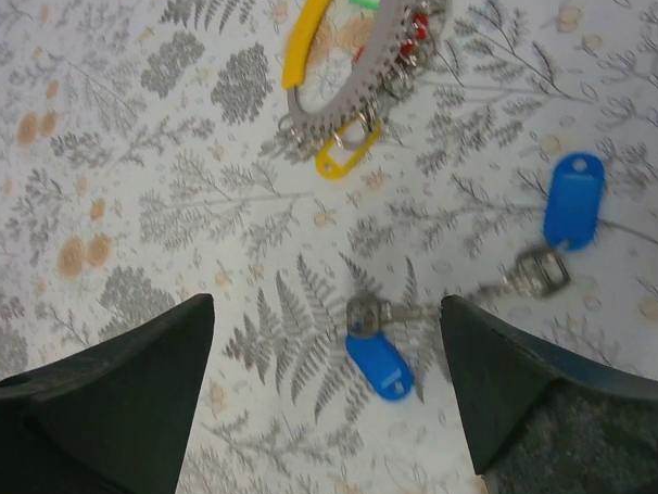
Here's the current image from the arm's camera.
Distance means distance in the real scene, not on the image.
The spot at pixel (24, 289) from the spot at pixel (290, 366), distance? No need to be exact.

Just about 0.32 m.

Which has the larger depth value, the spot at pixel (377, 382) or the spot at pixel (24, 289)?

Looks like the spot at pixel (24, 289).

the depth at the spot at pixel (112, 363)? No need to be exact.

Maybe 0.09 m.

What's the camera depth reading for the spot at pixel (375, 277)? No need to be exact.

The camera is 0.25 m from the spot at pixel (375, 277).

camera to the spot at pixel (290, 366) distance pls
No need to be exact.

I'd estimate 0.27 m.

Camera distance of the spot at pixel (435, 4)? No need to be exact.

Depth: 0.25 m.

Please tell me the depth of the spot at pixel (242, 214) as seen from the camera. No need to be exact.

Maybe 0.30 m.

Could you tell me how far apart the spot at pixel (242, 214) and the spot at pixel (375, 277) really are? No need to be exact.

roughly 0.11 m

